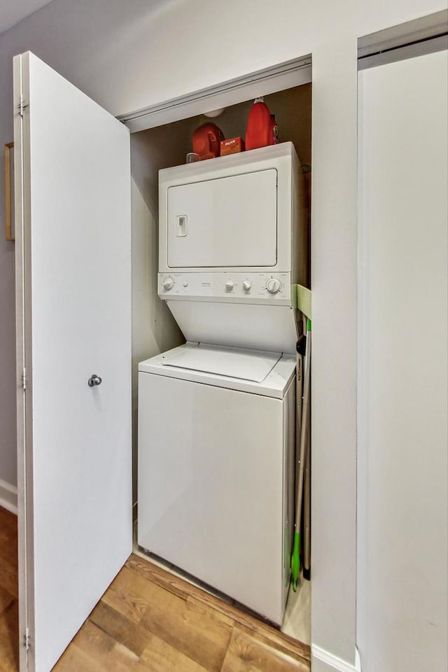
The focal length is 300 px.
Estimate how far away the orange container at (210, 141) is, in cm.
152.5
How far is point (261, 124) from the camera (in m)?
1.359
